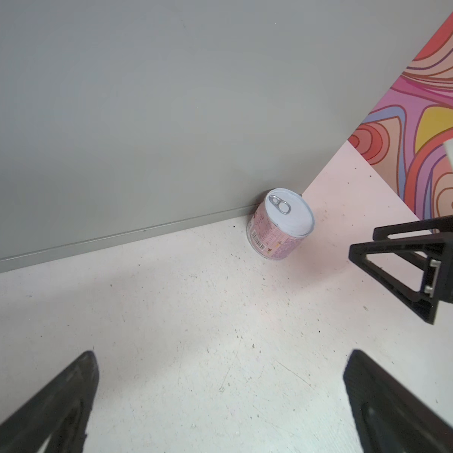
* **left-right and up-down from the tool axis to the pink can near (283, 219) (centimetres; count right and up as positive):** 8, -6
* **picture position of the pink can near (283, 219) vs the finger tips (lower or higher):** higher
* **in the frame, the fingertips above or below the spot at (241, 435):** above
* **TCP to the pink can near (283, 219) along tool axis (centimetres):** 23
